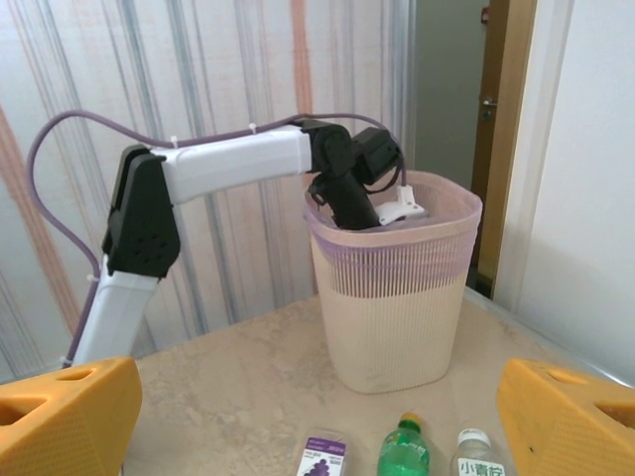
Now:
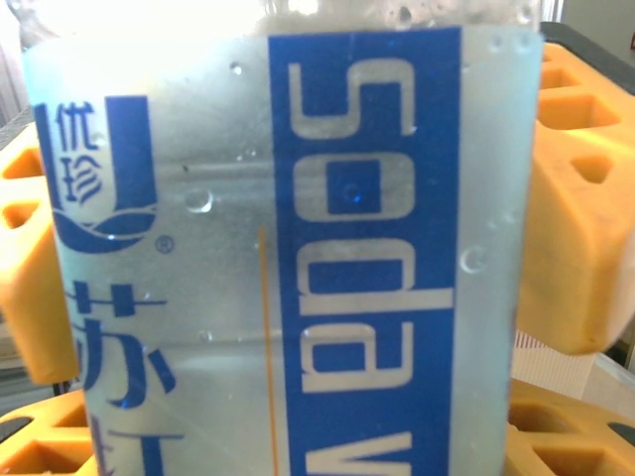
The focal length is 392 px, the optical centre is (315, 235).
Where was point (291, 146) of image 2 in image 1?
out of view
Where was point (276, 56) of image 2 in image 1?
out of view
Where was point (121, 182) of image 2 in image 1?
out of view
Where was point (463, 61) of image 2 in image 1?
out of view
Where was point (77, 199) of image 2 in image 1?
out of view
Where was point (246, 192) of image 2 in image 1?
out of view
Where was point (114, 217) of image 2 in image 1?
out of view
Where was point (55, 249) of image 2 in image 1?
out of view
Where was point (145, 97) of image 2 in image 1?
out of view
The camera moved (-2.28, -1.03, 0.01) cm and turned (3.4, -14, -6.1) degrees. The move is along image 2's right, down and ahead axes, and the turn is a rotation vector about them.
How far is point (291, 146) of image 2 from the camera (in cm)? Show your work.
In image 1: out of view, so can't triangulate
Estimated depth ≈ 3.9 cm
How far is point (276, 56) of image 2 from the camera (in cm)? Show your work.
In image 1: out of view, so can't triangulate
Estimated depth ≈ 3.8 cm
